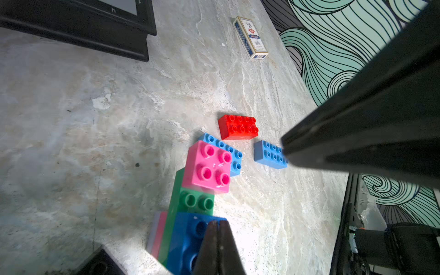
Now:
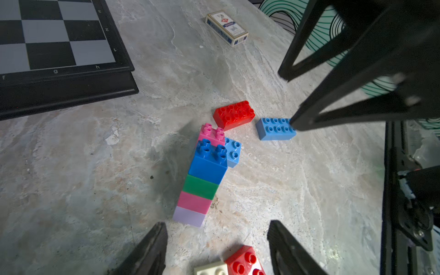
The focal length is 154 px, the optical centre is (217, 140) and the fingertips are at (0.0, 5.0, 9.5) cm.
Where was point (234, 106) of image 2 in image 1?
[242, 118]
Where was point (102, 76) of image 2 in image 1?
[114, 23]
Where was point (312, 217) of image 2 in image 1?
[281, 251]
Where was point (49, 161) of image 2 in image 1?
[1, 98]
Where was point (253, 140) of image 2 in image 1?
[248, 159]
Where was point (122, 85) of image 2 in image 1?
[132, 45]
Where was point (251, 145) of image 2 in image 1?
[246, 163]
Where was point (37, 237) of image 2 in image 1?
out of view
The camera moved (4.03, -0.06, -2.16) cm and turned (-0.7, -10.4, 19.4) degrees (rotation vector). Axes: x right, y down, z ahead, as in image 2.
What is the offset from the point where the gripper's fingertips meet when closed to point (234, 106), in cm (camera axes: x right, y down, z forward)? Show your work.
Same point in image 1: (242, 118)
Lens distortion: small
Corrected for the turn = (242, 118) rotated by (0.7, 10.4, -19.4) degrees = (262, 103)
Disparity in x = 262 - 234 = 28 px
Pixels from centre = 262 - 217 = 45 px
Depth = (focal length * move right - pixels from centre * move ahead) / disparity = (154 * 4.03 - 45 * (-2.16)) / 28 = (620.62 - (-97.2)) / 28 = 717.82 / 28 = 25.6 cm
Right of the camera ≈ 2.8 cm
Down from the camera ≈ -5.2 cm
Offset = (right, down, depth) - fingertips = (2.8, -5.2, 25.6) - (0.0, 5.0, 9.5) = (2.8, -10.2, 16.1) cm
Between the fingers? no
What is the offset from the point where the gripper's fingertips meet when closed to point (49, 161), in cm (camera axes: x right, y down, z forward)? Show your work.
Same point in image 1: (1, 98)
Lens distortion: small
Corrected for the turn = (1, 98) rotated by (0.7, 10.4, -19.4) degrees = (66, 160)
Disparity in x = 66 - 49 = 17 px
Pixels from centre = 66 - 217 = -151 px
Depth = (focal length * move right - pixels from centre * move ahead) / disparity = (154 * 4.03 - (-151) * (-2.16)) / 17 = (620.62 - 326.16) / 17 = 294.46 / 17 = 17.3 cm
Right of the camera = (x - centre x) * depth / focal length = (49 - 217) * 17.3 / 154 = -18.9 cm
Down from the camera = (y - centre y) * depth / focal length = (161 - 140) * 17.3 / 154 = 2.4 cm
Offset = (right, down, depth) - fingertips = (-18.9, 2.4, 17.3) - (0.0, 5.0, 9.5) = (-18.9, -2.6, 7.8) cm
Between the fingers? no
